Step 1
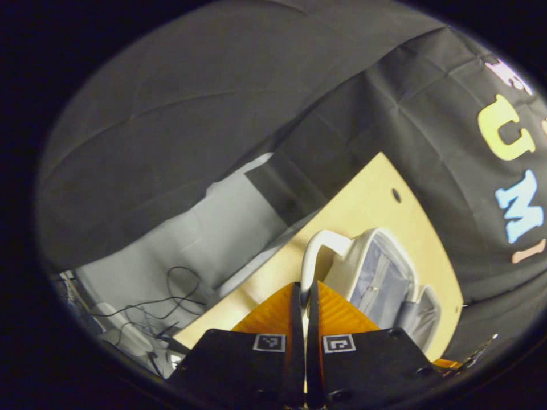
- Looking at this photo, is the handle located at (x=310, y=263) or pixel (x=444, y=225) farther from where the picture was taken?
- Probably pixel (x=444, y=225).
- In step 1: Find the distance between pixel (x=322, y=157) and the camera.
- Roughly 43.1 inches from the viewpoint.
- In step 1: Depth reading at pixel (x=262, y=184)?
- The camera is 58.3 inches from pixel (x=262, y=184).
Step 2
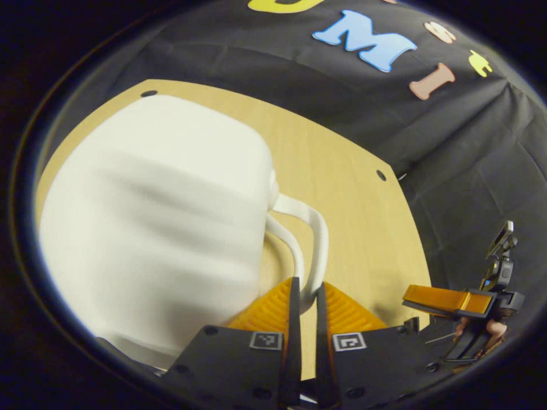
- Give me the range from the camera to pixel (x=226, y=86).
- About 26.6 inches.
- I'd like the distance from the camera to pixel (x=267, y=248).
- Roughly 12.1 inches from the viewpoint.
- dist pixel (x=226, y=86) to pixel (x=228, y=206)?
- That's roughly 34.5 inches.
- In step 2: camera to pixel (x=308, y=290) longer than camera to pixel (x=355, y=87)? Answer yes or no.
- No
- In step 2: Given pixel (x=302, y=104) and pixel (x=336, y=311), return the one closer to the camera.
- Pixel (x=336, y=311) is closer.
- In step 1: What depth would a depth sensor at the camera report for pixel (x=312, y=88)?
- Pixel (x=312, y=88) sits about 26.9 inches away.
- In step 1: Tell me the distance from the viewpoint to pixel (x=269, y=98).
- The depth is 24.1 inches.
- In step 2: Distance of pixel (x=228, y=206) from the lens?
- Somewhere near 4.6 inches.
